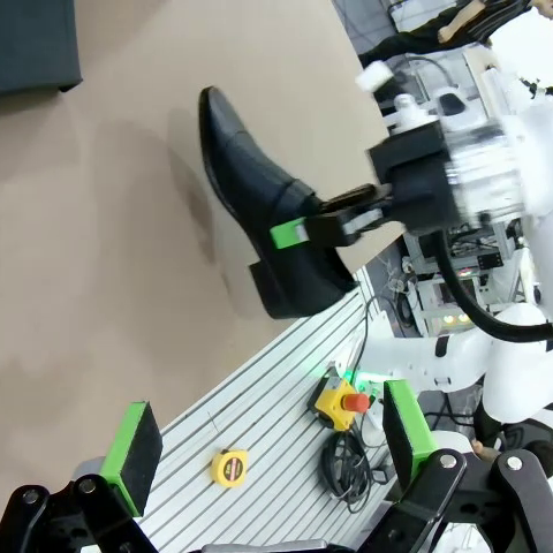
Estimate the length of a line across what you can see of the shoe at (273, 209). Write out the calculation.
Physical size ~ 26.5 cm
Edge pixels: (221, 91), (318, 311)
Size in the image = sqrt((318 - 221)**2 + (311 - 91)**2) = 240 px
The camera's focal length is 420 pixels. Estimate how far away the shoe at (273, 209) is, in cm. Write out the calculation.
Depth = focal length * physical size / size in the image = 420 * 26.5 / 240 = 46.4 cm
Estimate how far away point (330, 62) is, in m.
0.744
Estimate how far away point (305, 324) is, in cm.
80.8
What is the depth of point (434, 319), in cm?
272.3
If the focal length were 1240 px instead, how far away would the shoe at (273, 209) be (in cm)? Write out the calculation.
Depth = focal length * physical size / size in the image = 1240 * 26.5 / 240 = 136.9 cm
